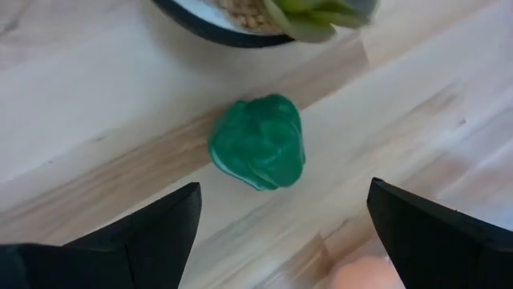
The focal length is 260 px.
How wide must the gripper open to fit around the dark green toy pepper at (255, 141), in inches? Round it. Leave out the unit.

2

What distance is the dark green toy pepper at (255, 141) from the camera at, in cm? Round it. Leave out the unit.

12

